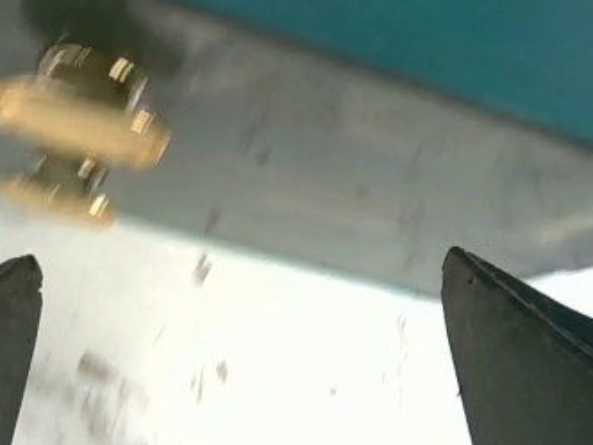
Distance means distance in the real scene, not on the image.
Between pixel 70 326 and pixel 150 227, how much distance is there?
4.9 cm

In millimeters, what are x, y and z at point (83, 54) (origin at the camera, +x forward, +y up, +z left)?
(145, 36, 45)

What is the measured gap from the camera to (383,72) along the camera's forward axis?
0.139 metres

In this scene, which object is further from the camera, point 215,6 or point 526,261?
point 526,261

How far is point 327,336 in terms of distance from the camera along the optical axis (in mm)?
292

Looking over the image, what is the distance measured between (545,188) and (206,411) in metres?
0.153

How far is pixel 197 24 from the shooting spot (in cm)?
13.1

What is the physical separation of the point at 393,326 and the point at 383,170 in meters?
0.135

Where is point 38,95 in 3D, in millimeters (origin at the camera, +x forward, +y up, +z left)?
(141, 26, 54)

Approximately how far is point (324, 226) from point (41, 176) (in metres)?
0.093

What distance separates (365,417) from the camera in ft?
0.952

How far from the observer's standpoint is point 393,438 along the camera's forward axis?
0.292 m

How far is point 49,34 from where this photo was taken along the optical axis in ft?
0.470

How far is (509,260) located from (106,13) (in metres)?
0.159

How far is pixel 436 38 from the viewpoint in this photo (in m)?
0.147

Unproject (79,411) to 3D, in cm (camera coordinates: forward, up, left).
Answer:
(25.0, -6.8, 7.8)

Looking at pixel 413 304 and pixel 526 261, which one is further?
pixel 413 304

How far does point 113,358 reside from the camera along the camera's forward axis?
0.258 meters

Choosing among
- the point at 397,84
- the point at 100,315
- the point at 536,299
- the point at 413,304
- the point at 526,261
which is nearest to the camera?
the point at 536,299

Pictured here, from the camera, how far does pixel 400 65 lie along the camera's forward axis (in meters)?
0.139

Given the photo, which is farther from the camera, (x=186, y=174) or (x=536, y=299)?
(x=186, y=174)

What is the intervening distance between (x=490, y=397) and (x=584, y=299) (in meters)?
0.244

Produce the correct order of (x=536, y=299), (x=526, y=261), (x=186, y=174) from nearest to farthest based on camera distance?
(x=536, y=299)
(x=186, y=174)
(x=526, y=261)
